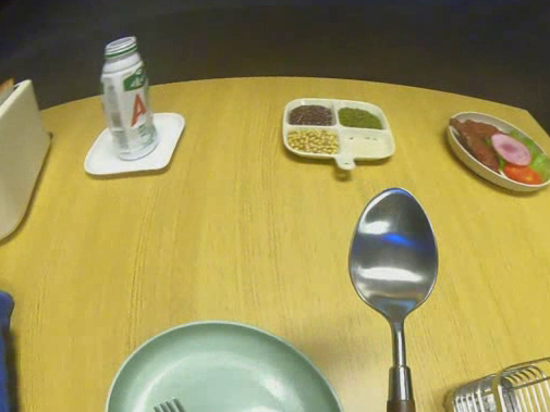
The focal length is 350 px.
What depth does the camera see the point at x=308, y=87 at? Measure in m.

It's 0.66 m away.

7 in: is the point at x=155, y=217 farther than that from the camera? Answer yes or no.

Yes

